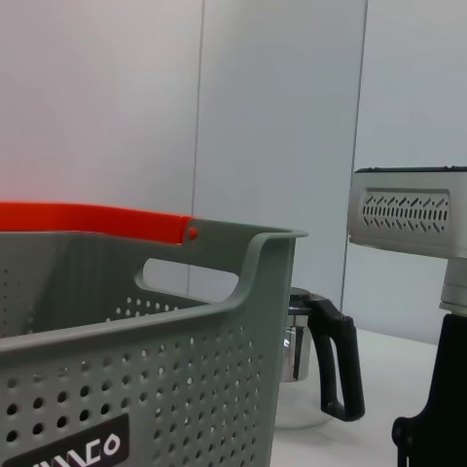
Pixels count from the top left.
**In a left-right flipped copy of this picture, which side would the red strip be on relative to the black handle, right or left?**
Right.

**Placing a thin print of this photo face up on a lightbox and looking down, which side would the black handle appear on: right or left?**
Right.

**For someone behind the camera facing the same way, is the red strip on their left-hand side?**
Yes.

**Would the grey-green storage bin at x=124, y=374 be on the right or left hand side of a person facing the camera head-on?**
Right.

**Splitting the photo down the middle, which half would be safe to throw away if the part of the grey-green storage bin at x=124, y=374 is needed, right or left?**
Right.

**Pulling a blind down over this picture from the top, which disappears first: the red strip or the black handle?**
The red strip.

